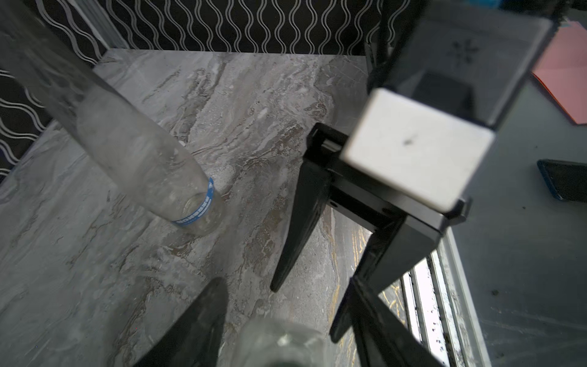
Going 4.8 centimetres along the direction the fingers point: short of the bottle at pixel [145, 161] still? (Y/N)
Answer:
Y
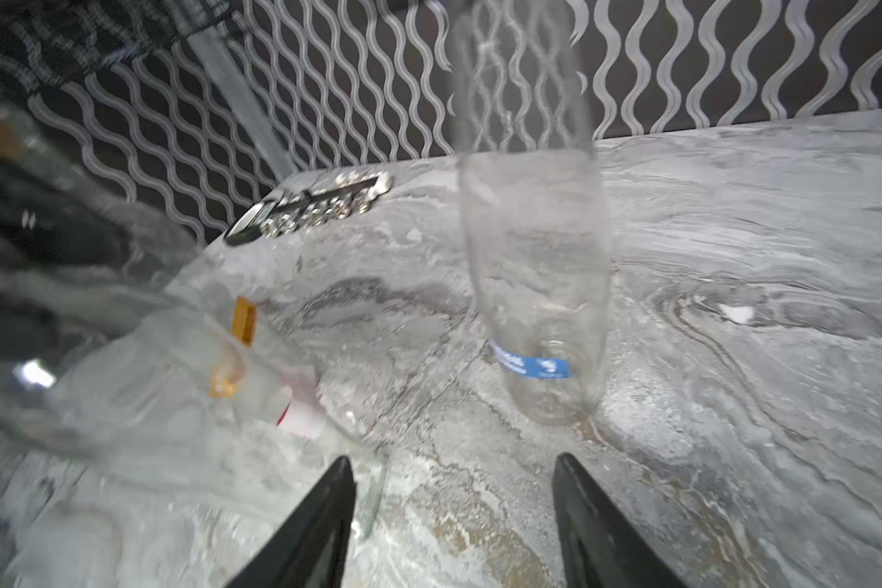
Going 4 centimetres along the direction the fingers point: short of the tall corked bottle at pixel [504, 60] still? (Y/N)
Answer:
Y
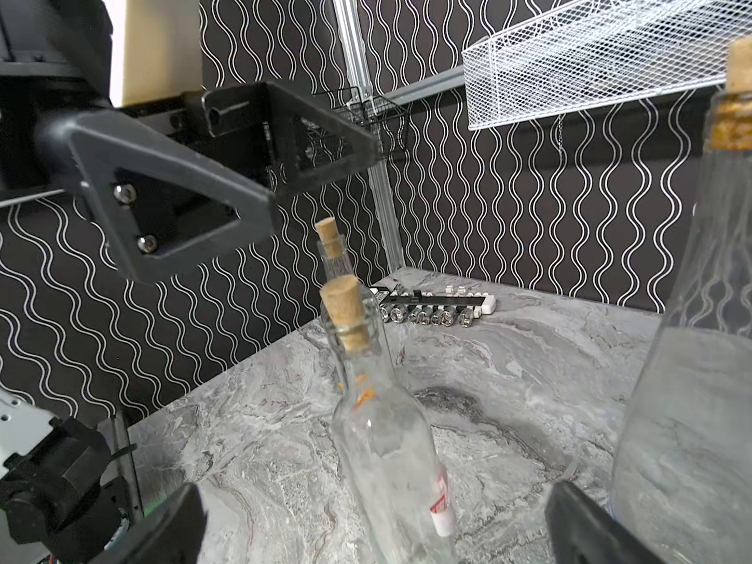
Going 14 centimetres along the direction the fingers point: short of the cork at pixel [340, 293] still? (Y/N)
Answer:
N
